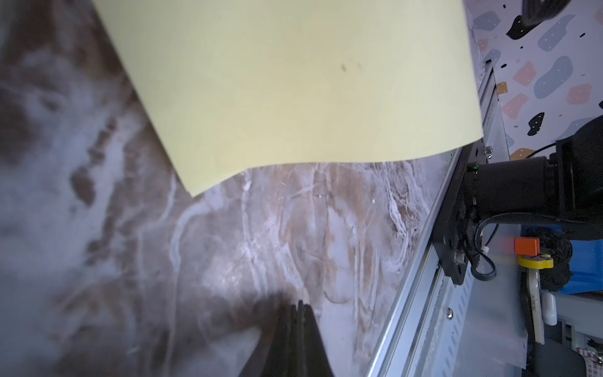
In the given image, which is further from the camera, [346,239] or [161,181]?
[346,239]

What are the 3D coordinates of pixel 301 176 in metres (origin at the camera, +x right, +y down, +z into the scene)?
(0.002, -0.009, 0.107)

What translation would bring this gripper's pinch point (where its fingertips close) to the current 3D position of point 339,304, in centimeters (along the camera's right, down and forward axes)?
(2.4, 0.7, 2.4)

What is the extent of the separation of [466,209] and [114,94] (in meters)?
0.30

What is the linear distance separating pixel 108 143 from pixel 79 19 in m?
0.03

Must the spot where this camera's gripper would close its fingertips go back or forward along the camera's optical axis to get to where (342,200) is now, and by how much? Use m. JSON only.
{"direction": "forward", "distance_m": 0.030}

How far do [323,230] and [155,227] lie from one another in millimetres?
77

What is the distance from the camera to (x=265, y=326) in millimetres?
91

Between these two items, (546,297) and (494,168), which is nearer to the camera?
(494,168)

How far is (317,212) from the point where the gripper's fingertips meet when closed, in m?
0.05

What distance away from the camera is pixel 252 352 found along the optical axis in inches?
3.43

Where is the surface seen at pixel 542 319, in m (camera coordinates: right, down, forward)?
(0.511, 0.242, 0.439)

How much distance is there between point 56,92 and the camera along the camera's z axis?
57 mm

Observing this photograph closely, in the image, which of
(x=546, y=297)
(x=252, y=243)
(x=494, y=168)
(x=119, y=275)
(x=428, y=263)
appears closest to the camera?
(x=119, y=275)

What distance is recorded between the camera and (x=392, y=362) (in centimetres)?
14.8

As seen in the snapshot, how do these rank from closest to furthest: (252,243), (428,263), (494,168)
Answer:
1. (252,243)
2. (428,263)
3. (494,168)

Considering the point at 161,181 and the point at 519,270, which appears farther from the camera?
the point at 519,270

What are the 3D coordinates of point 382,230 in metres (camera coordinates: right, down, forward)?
(0.060, 0.023, 0.149)

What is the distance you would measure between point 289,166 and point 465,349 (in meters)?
0.29

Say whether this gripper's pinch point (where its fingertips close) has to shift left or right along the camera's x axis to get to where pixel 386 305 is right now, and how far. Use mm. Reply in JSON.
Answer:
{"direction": "right", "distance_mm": 62}

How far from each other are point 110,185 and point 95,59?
35 mm

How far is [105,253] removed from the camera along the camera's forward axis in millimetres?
61

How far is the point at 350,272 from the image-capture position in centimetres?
12.6

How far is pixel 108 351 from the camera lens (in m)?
0.06

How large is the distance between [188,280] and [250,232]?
27 mm

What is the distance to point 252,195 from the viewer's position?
90mm

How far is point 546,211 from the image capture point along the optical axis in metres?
0.19
